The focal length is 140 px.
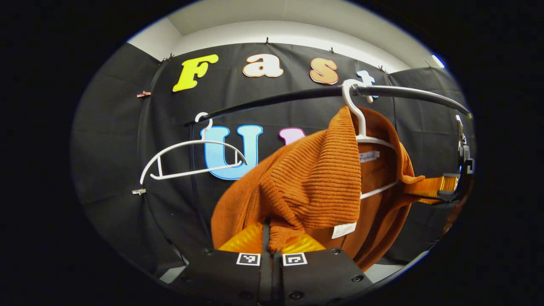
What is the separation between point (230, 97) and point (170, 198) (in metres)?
0.796

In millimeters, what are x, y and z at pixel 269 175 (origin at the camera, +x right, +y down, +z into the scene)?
(-2, 19, 112)

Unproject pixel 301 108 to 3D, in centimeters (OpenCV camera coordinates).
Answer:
(16.0, -29.2, 68.9)

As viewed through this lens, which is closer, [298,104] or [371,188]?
[371,188]

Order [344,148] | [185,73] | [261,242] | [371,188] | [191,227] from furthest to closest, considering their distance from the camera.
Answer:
[191,227]
[185,73]
[371,188]
[344,148]
[261,242]

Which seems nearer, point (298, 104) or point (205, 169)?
point (205, 169)

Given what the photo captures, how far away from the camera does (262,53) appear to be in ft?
2.115

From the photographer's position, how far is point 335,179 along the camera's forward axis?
0.101 meters

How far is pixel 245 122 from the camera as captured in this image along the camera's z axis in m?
0.674

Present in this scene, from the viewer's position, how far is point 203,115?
13.74 inches

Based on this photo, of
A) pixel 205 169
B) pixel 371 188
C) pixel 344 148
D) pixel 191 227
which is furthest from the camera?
pixel 191 227

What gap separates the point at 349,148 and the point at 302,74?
800mm

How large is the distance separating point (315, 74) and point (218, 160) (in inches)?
32.02

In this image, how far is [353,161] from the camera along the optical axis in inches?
4.07

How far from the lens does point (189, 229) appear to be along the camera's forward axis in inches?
27.14

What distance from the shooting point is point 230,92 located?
65.3 cm

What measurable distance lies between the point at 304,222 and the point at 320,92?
7.44 inches

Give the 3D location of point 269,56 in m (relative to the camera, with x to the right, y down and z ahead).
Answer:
(-0.014, -0.719, 0.650)

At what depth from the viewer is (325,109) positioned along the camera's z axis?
69.8cm

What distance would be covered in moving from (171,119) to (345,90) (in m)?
0.850

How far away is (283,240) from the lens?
8.5 centimetres

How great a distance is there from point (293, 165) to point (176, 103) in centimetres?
85.7

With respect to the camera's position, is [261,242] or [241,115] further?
[241,115]
